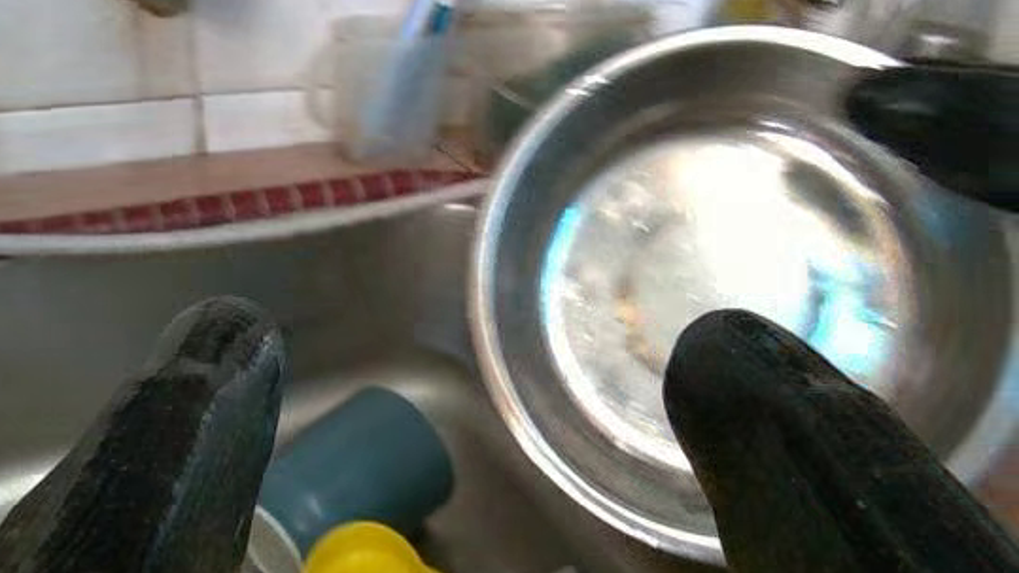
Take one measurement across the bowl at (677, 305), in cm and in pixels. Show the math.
Real size ~ 13.4 cm
Opposite edges: (483, 370), (978, 206)
Size in the image = sqrt((978 - 483)**2 + (370 - 206)**2) = 521 px
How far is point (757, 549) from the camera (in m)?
0.081
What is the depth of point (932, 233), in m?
0.203
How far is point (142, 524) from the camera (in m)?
0.060
